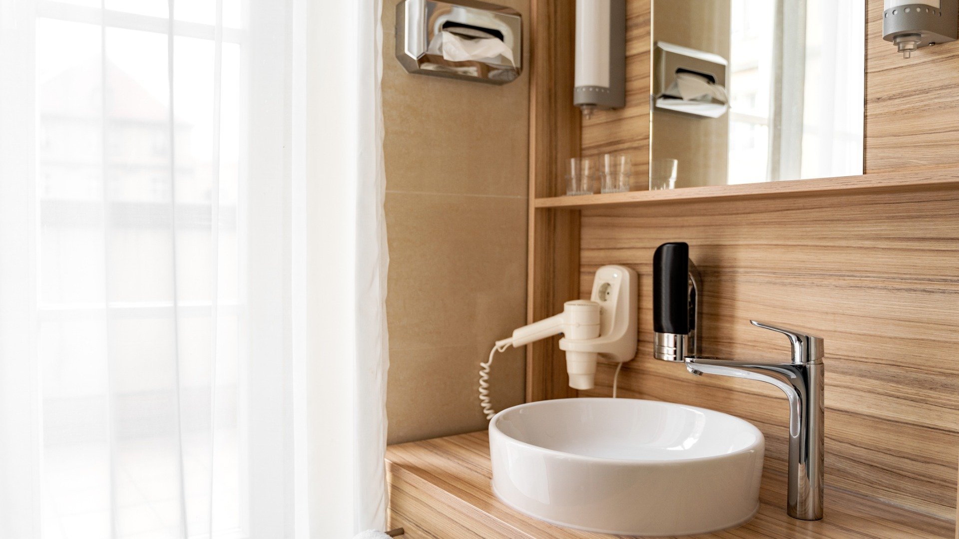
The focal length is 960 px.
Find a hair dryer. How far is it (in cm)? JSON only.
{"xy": [583, 329], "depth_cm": 160.8}
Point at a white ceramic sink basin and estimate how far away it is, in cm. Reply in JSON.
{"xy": [627, 465], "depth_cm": 120.3}
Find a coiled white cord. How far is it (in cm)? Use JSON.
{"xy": [486, 380], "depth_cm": 169.6}
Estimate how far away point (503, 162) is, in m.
1.712
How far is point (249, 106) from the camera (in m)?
1.411
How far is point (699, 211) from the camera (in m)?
1.547
